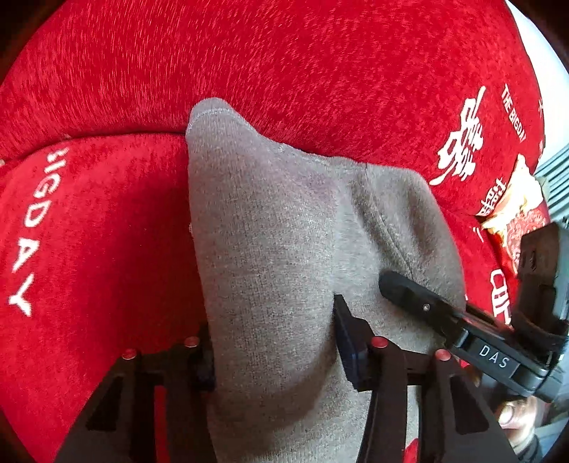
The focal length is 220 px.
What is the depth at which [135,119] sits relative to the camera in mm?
129

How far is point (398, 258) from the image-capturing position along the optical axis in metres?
0.150

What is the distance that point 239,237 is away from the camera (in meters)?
0.092

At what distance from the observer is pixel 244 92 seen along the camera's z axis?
13.5 cm

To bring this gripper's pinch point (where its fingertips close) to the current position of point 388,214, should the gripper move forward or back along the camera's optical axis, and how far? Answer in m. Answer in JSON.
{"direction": "forward", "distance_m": 0.030}

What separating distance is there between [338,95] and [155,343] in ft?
0.728

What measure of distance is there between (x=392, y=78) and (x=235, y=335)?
0.710 feet

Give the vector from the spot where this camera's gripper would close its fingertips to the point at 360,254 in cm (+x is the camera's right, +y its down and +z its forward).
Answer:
(5.2, -2.7, 1.8)

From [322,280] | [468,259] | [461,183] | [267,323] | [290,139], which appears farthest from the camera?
[468,259]

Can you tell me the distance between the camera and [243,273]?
0.289 ft

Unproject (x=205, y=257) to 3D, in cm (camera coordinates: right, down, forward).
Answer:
(-3.6, 0.6, 9.2)

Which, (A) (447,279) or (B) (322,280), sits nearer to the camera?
(B) (322,280)

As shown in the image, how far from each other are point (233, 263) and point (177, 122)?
143 millimetres

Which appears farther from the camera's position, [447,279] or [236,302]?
[447,279]

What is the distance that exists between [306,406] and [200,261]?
8.0 centimetres

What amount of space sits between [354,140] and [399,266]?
13.2 cm

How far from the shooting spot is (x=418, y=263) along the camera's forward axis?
148 millimetres

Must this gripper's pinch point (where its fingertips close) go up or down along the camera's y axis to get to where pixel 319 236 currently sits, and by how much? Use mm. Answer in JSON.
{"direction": "up", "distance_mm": 38}

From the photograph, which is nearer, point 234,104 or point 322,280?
point 322,280

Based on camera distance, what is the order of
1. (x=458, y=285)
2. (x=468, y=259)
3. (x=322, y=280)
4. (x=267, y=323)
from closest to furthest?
(x=267, y=323), (x=322, y=280), (x=458, y=285), (x=468, y=259)

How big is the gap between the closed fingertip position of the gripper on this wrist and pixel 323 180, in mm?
97

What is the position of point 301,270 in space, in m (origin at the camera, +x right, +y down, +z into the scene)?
(0.007, 0.012, 0.099)

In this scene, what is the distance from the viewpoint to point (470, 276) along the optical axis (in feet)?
1.095

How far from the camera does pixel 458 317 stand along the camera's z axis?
102mm

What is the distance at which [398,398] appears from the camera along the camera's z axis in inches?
1.89

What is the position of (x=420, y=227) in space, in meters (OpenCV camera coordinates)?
(0.110, -0.013, 0.156)

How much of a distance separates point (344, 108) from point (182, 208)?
15.8cm
